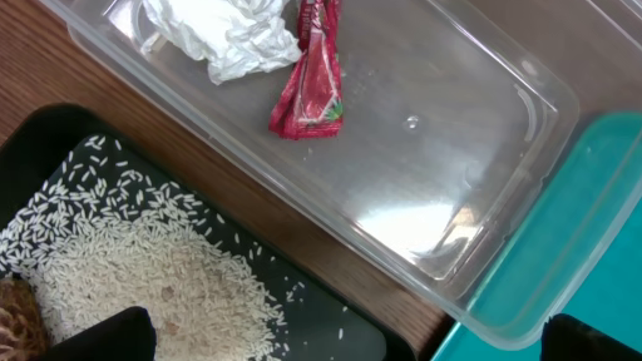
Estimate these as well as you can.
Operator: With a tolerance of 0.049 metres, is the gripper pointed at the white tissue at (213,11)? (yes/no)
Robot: No
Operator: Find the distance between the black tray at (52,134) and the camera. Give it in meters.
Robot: Around 0.240 metres
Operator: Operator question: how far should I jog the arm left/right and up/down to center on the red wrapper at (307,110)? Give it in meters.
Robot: 0.026 metres left, then 0.003 metres up
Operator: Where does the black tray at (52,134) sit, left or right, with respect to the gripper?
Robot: Left
